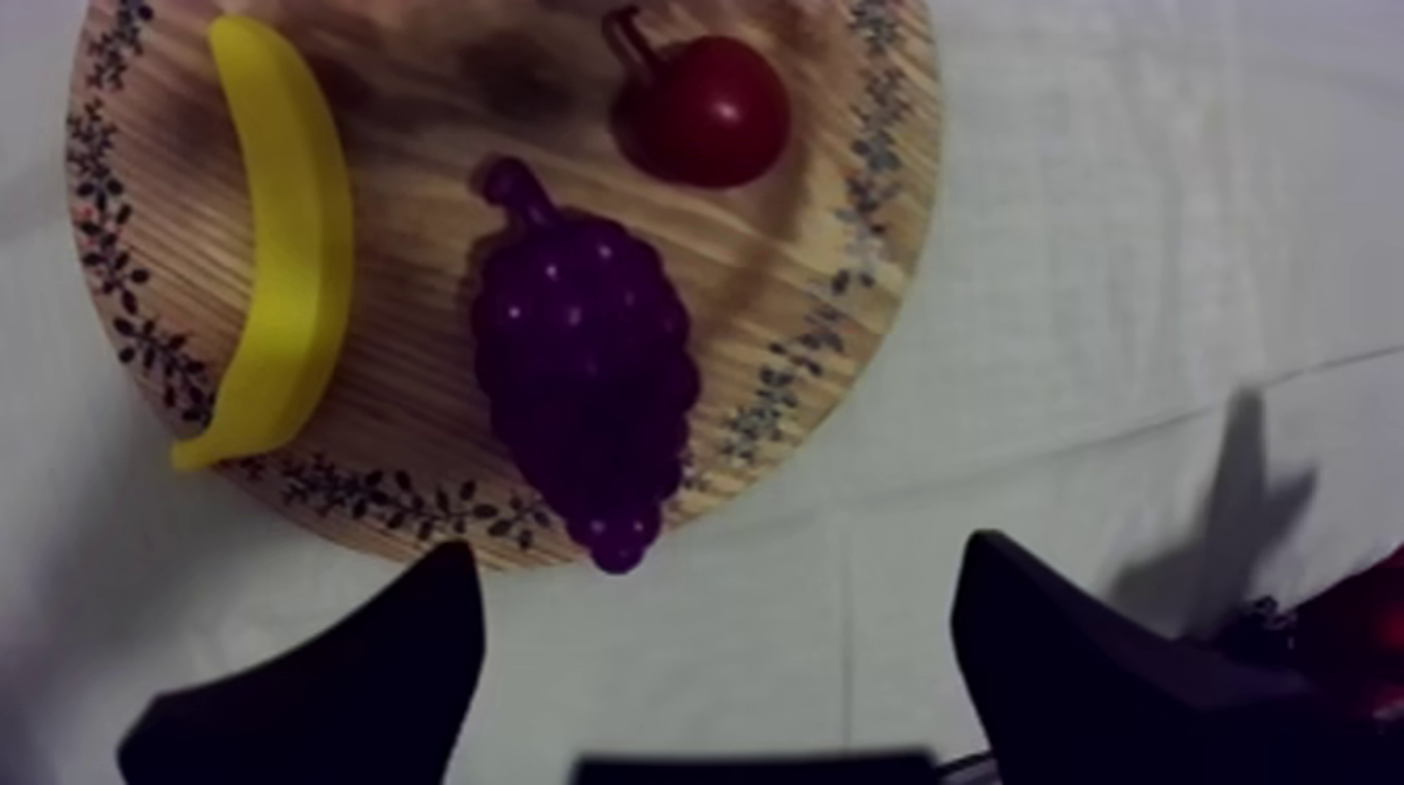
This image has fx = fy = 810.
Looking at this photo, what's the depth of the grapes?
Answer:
236 mm
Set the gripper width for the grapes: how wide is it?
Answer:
67 mm
